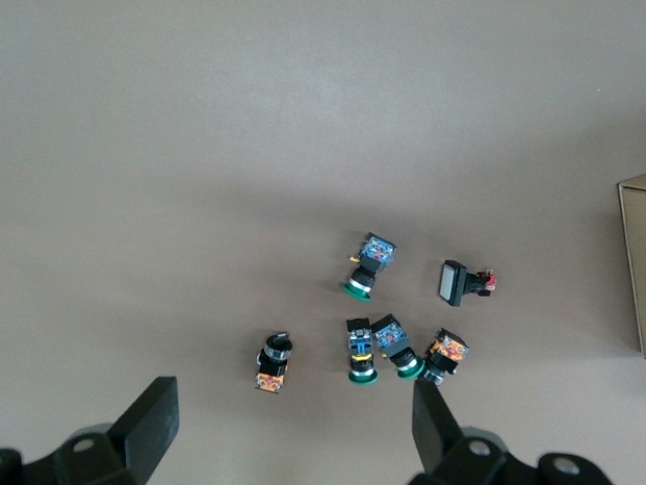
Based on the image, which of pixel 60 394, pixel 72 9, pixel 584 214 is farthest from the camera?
pixel 60 394

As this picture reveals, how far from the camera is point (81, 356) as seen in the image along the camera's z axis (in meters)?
0.540

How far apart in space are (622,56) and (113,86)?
22.90 inches

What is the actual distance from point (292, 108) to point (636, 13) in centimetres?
39.6

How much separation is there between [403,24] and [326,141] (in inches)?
6.02

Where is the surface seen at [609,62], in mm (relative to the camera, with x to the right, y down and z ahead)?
(327, -205, 453)

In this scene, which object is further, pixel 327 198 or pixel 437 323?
pixel 437 323

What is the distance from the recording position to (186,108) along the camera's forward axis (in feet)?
1.525

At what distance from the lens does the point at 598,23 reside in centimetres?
44.3

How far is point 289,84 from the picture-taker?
459 mm

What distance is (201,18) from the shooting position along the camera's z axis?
443 mm

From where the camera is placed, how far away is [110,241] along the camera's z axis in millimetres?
502

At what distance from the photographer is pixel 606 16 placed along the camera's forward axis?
441 millimetres

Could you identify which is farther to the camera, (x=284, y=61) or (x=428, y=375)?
(x=428, y=375)

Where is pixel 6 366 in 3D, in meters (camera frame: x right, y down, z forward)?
(-0.428, 0.168, 0.544)

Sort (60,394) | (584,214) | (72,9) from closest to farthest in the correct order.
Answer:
(72,9) < (584,214) < (60,394)

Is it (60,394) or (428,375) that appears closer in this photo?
(428,375)

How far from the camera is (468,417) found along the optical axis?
0.562 meters

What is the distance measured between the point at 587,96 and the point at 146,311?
1.971ft

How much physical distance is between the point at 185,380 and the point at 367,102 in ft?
1.417

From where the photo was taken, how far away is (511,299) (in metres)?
0.520

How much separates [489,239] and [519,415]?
26.4 centimetres

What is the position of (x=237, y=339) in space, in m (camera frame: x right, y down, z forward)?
(-0.113, 0.129, 0.534)
